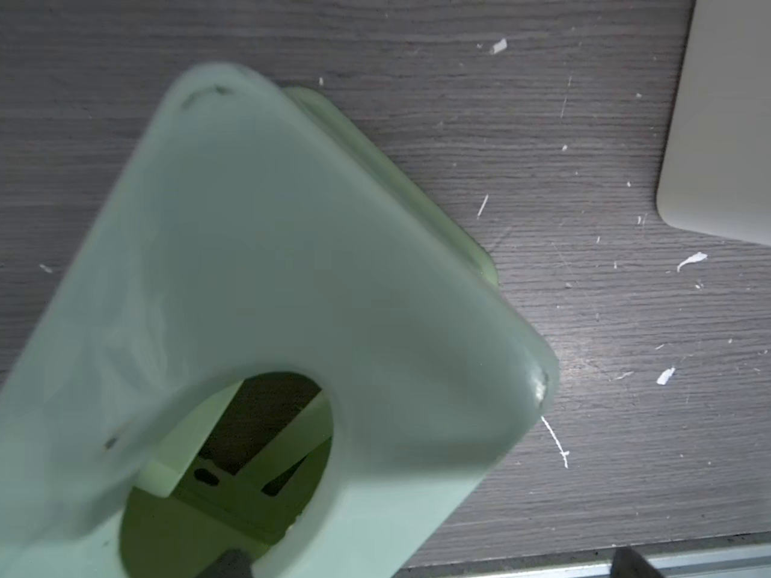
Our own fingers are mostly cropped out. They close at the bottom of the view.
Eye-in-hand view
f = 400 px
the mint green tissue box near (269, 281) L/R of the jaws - Left.
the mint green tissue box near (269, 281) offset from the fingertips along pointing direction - 1.9 centimetres.
